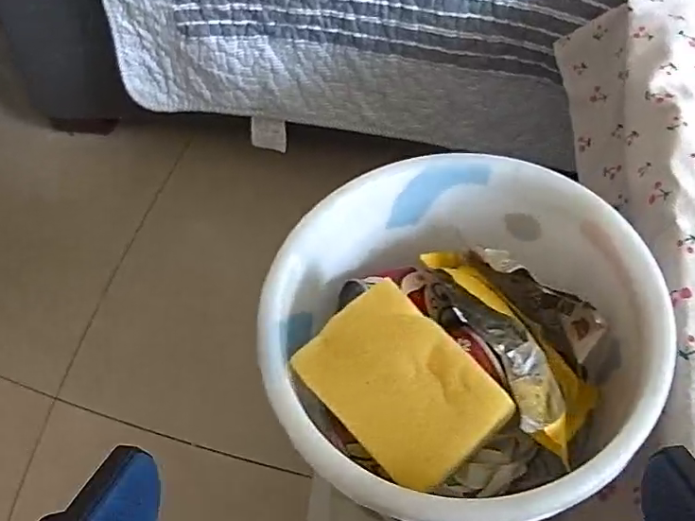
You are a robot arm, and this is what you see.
**Question:** The left gripper takes the white trash bin at <408, 208> and the right gripper takes the yellow sponge at <387, 371>, both held across their width. Which gripper is closed further, left arm or right arm? Answer in JSON.
**Answer:** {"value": "right arm"}

**Question:** To fill a windowsill from end to end, which would you need a smaller number of, the yellow sponge at <387, 371> or the white trash bin at <408, 208>? Answer in JSON.
**Answer:** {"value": "the white trash bin"}

